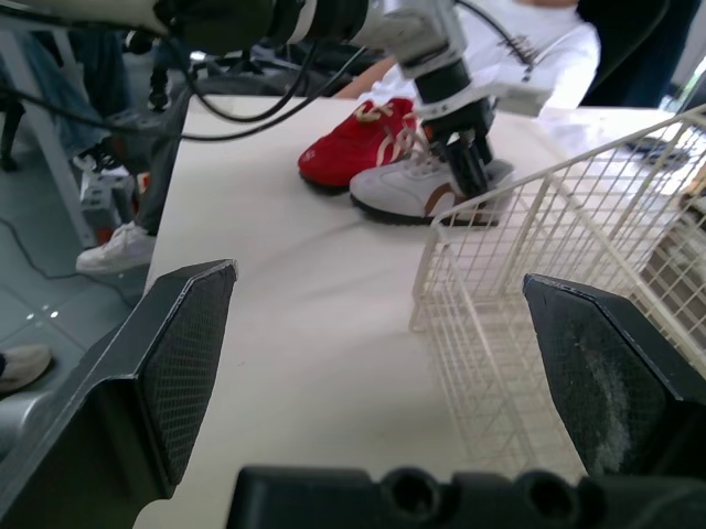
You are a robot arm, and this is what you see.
- Is pixel (x=384, y=83) more distant from the camera than 0.4 metres?
[A] No
[B] Yes
- B
- What's the depth of pixel (x=147, y=320) in this frame?
[A] 0.047 metres
[B] 0.033 metres
[C] 0.068 metres
[D] 0.097 metres
- C
- For this image, determine the depth of pixel (x=466, y=98).
[A] 0.348 metres
[B] 0.511 metres
[C] 0.237 metres
- A
- what is distance of pixel (x=574, y=365) to the camera
[A] 0.080 metres
[B] 0.054 metres
- A
- Tell me the distance from the camera to pixel (x=672, y=466).
[A] 0.093 metres
[B] 0.061 metres
- B
